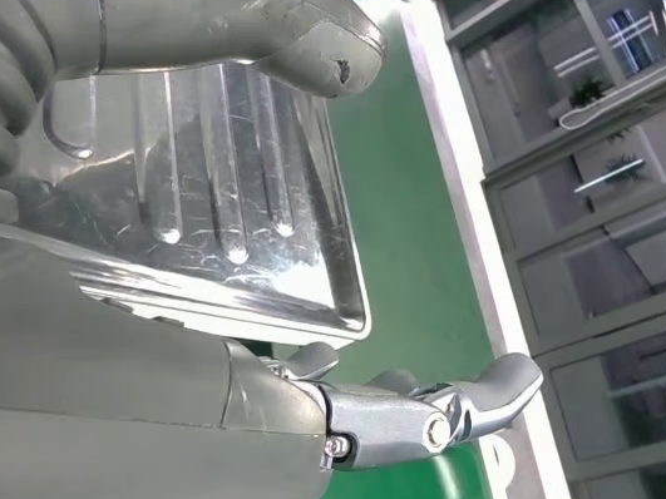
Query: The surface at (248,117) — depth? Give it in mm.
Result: 355 mm.
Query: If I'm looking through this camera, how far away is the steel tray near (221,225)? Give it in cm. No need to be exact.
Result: 29 cm.
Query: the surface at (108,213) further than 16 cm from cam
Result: Yep.
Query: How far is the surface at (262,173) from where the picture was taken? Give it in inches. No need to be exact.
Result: 13 in.
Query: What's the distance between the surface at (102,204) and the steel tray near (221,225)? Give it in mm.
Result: 63 mm.
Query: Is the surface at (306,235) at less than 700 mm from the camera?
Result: Yep.
